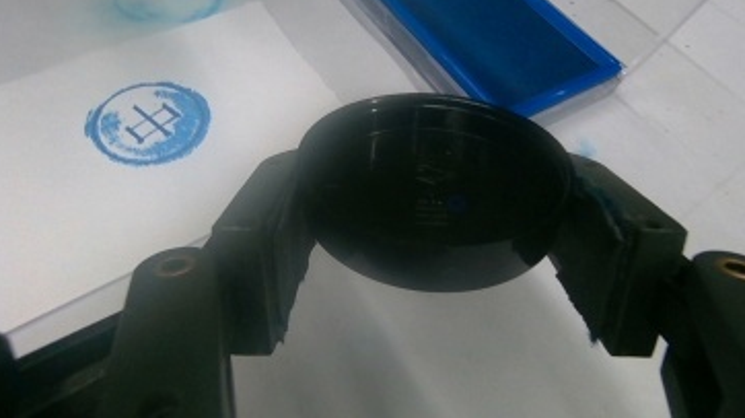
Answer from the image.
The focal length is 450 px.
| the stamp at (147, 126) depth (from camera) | 17.1cm. |
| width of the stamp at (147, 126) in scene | 4.4cm. |
